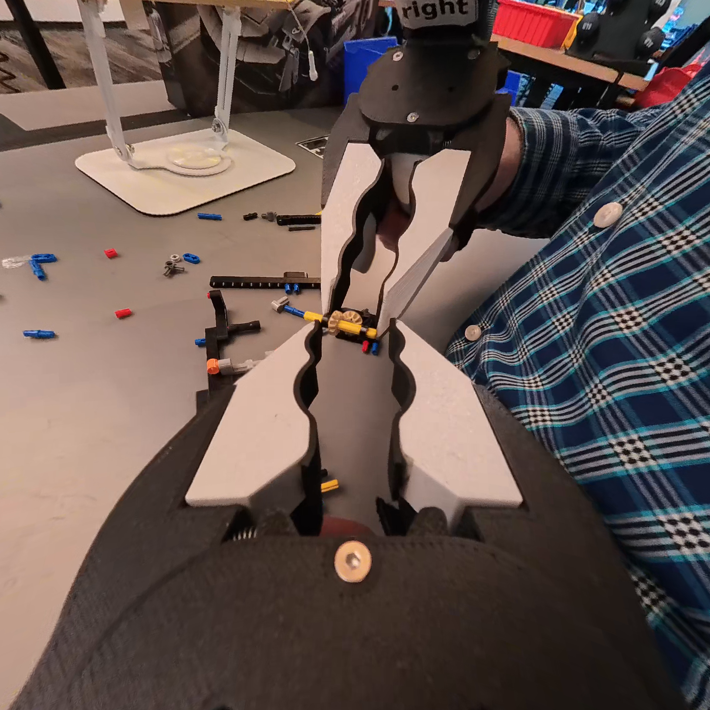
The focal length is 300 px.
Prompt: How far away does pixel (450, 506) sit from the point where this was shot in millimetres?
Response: Close to 63 mm.

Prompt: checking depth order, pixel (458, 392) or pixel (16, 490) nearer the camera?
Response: That would be pixel (458, 392).

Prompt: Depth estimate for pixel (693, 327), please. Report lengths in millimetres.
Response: 87 mm.

